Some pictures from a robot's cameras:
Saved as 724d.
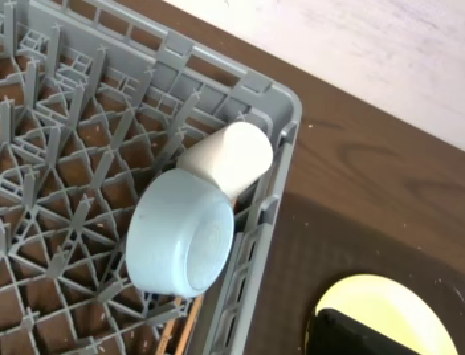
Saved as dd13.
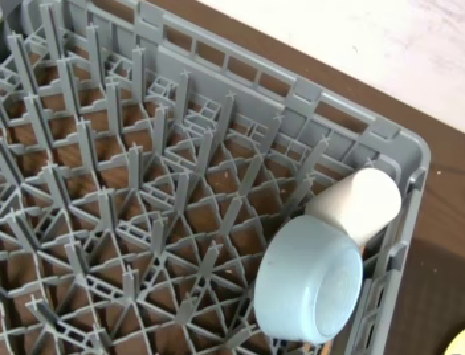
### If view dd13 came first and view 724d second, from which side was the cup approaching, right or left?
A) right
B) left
A

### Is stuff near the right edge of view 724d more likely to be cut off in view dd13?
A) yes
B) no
A

